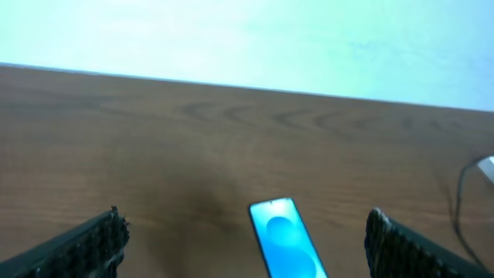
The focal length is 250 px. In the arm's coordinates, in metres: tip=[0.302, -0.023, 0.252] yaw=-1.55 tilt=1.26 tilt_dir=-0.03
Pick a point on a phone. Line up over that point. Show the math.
Phone: pixel (292, 261)
Going straight down, the gripper lands: below the image
Offset right in the image ≈ 0.102 m
Offset up in the image ≈ 0.082 m
Image right, in the arm's axes = (cos(yaw), sin(yaw)) = (cos(-1.55), sin(-1.55)) = (0.021, -1.000)
Image up, in the arm's axes = (-sin(yaw), cos(yaw)) = (1.000, 0.021)
Move = offset right * image right + offset up * image up = 0.102 * (0.021, -1.000) + 0.082 * (1.000, 0.021) = (0.084, -0.100) m
New position = tip + move = (0.302, -0.023) + (0.084, -0.100) = (0.386, -0.123) m
Length of the move = sqrt(0.084^2 + (-0.100)^2) = 0.131 m
Lined up already (within 0.02 m)? 0.131 >= 0.02, so no
